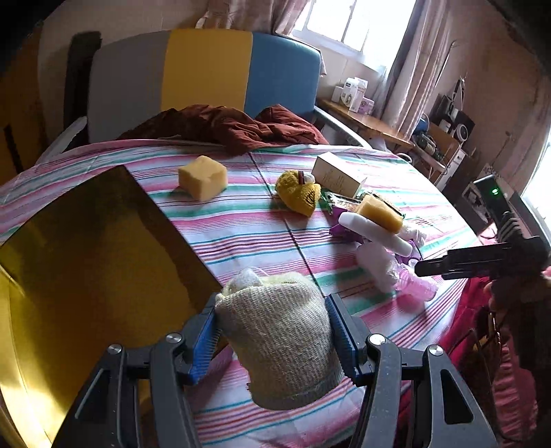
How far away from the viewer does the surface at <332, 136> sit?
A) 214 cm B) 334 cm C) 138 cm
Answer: C) 138 cm
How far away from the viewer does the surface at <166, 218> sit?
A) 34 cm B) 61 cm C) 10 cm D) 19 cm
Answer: D) 19 cm
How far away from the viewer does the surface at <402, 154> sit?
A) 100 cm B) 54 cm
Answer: A) 100 cm
